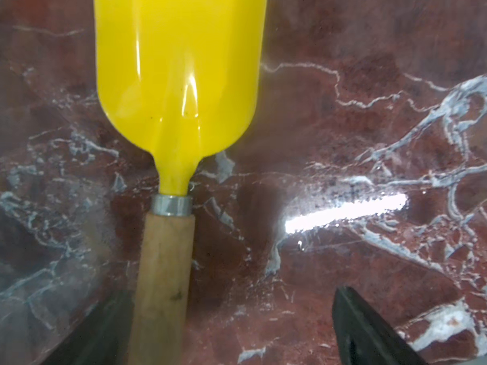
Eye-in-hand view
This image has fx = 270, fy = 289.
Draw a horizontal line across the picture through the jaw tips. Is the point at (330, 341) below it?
yes
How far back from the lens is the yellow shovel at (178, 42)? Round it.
about 11 cm
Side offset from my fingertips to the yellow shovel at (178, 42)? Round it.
2 cm to the left
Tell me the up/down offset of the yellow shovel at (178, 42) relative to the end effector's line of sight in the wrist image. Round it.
7 cm up
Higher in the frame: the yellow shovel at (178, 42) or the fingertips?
the yellow shovel at (178, 42)
